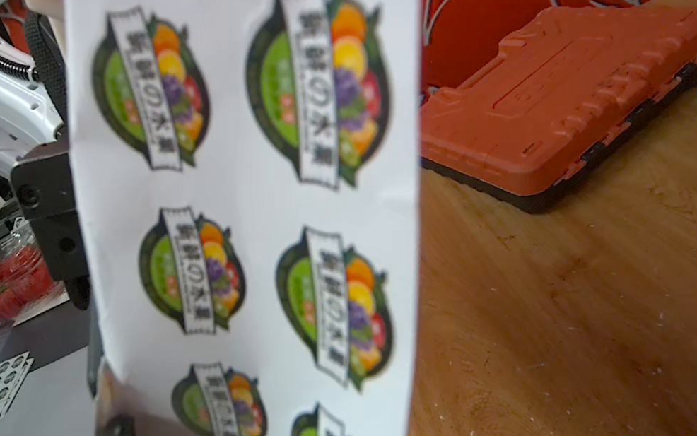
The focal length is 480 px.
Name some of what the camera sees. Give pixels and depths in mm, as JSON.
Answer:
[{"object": "white paper sticker sheet", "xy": [234, 196], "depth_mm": 74}]

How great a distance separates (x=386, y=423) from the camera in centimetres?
7.4

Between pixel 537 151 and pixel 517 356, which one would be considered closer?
pixel 517 356

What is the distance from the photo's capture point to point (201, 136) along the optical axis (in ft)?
0.234

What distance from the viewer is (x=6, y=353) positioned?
2.204ft

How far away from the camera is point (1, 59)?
0.930ft

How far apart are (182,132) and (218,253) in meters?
0.020

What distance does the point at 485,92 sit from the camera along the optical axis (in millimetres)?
592

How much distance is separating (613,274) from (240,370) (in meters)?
0.418

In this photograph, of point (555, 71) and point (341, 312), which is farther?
point (555, 71)

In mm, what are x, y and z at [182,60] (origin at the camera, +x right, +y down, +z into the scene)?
(-25, -22, 67)

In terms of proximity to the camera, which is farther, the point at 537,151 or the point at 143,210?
the point at 537,151

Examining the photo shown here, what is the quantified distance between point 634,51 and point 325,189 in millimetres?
571

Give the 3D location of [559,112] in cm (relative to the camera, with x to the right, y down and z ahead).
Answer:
(19.7, -9.9, 51.7)

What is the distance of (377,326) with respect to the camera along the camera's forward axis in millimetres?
71

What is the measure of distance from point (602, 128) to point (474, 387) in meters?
0.260

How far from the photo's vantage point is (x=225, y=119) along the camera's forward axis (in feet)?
0.229

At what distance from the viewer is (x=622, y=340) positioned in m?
0.401
